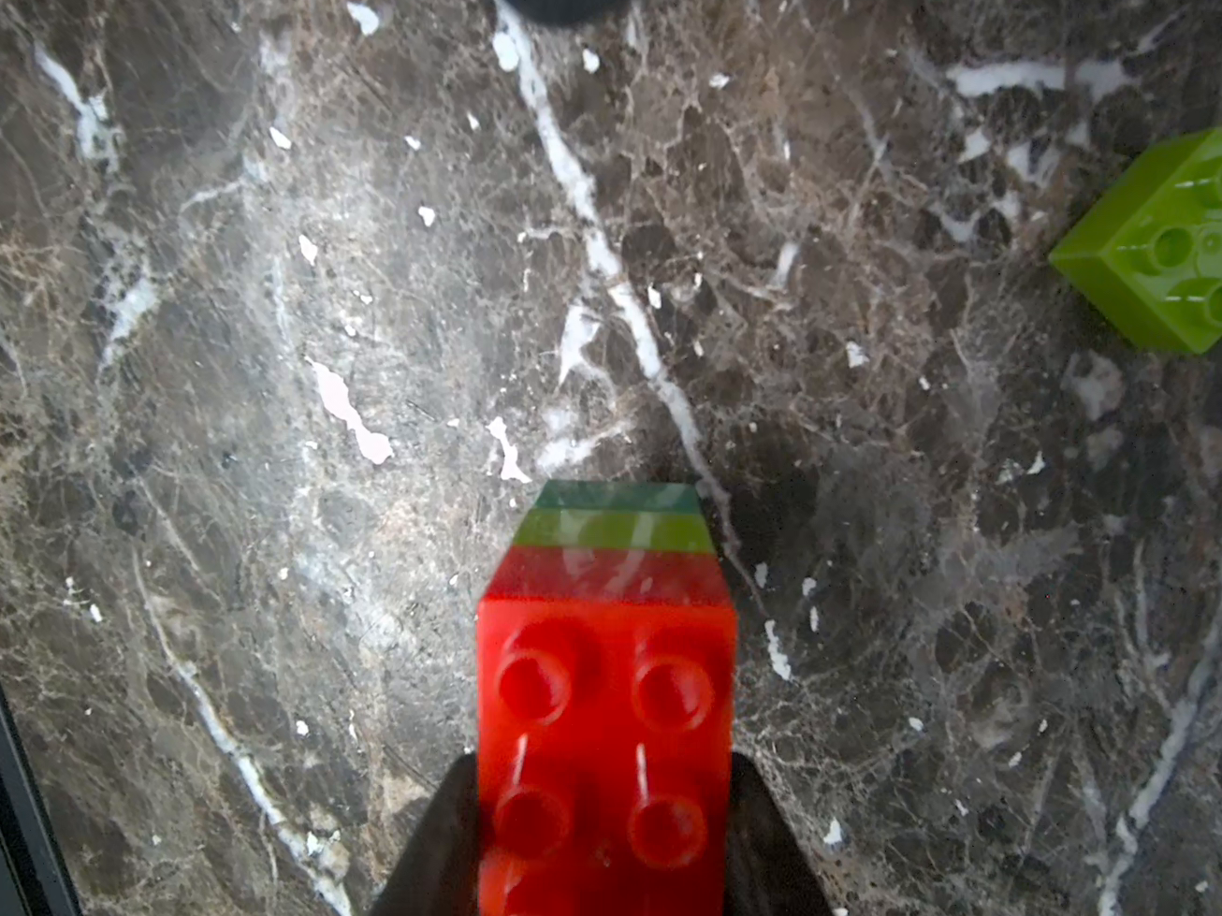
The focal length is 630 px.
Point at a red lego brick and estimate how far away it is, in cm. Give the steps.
Location: (605, 631)
Endpoints: (479, 755), (729, 755)
Apparent size = 729 - 479 = 250 px
Physical size ~ 3.0 cm
Depth = focal length * physical size / apparent size = 630 * 3.0 / 250 = 7.6 cm
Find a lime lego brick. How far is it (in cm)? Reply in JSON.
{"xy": [1192, 237], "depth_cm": 12.9}
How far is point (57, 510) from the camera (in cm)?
18.9
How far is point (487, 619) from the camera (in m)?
0.076
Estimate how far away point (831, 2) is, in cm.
14.5
